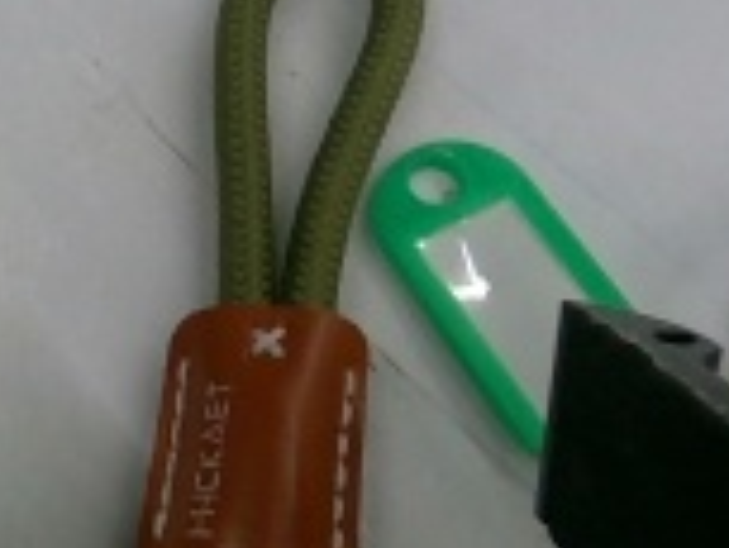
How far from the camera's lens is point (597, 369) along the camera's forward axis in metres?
0.092

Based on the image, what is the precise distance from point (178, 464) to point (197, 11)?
0.070m

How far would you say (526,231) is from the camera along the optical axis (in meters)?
0.142

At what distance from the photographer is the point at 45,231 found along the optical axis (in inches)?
5.27

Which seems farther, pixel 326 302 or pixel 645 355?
pixel 326 302

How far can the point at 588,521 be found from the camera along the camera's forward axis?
0.095m

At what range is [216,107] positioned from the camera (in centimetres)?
14.2

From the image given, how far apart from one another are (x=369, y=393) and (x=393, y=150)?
3.5 centimetres

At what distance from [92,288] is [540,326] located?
57 millimetres

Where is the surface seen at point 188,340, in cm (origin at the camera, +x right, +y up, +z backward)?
(-2.1, -0.8, -12.1)

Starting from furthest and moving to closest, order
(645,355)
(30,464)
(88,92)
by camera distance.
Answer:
(88,92) → (30,464) → (645,355)

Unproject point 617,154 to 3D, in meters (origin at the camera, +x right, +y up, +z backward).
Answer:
(0.032, 0.016, -0.149)

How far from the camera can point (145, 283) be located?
133 millimetres

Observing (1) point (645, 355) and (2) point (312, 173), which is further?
(2) point (312, 173)

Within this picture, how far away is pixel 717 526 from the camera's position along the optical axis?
0.078 meters

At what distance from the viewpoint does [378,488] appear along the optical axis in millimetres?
126

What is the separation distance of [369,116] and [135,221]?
33 millimetres

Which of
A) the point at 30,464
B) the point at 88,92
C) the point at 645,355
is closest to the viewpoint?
the point at 645,355

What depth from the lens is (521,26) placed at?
0.512 feet

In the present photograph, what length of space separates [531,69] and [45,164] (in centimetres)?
6.8

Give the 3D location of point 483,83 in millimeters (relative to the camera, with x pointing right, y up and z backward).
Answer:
(15, 26, -151)

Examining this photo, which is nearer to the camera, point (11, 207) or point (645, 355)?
point (645, 355)

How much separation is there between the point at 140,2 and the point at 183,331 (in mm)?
55
